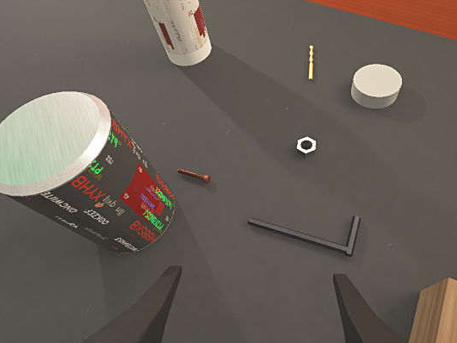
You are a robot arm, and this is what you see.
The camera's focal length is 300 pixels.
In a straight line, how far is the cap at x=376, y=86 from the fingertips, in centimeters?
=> About 21.7 cm.
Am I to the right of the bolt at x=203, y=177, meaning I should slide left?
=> Yes.
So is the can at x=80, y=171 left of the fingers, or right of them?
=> Left.
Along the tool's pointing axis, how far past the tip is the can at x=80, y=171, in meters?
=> About 0.017 m.
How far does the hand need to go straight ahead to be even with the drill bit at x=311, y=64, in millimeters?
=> About 228 mm.
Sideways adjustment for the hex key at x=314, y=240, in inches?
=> 1.6 in right.
